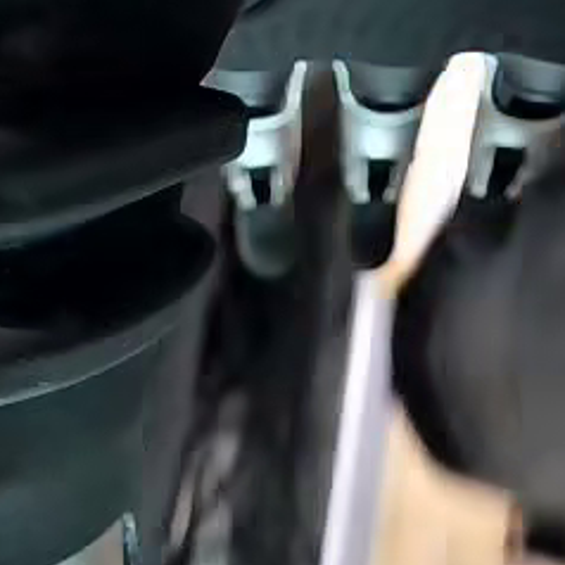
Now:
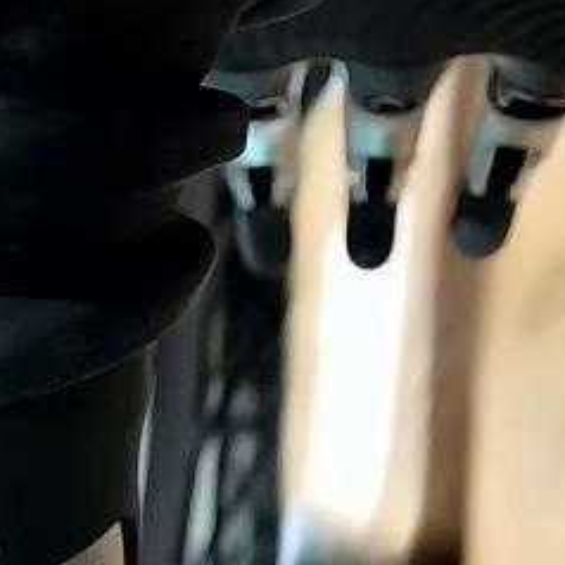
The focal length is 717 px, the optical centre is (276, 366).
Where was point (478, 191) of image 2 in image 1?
on the gripper
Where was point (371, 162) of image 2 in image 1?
on the gripper
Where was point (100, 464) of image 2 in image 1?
on the gripper
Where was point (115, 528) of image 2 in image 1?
on the gripper
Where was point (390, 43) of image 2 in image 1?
on the gripper
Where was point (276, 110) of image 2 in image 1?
on the gripper
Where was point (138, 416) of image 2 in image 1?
on the gripper
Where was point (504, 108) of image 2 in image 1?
on the gripper
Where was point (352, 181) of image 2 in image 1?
on the gripper
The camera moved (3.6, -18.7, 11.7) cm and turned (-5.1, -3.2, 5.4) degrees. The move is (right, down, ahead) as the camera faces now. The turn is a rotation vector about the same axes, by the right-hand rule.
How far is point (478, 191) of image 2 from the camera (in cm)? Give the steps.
Same point in image 1: it moves with the camera, so can't triangulate
Estimated depth: about 16.0 cm
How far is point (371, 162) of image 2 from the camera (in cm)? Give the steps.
Same point in image 1: it moves with the camera, so can't triangulate
Estimated depth: about 16.0 cm
